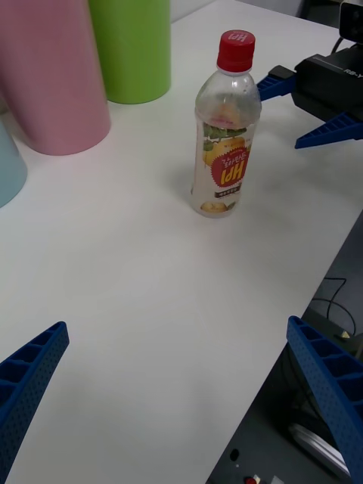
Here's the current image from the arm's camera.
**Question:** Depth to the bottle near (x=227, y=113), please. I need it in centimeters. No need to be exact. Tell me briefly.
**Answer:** 28cm from the camera.

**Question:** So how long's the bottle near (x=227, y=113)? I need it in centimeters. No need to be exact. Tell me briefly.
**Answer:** Around 20cm, longest side.

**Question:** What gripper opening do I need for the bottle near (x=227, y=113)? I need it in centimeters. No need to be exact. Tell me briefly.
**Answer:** The bottle near (x=227, y=113): about 6cm.

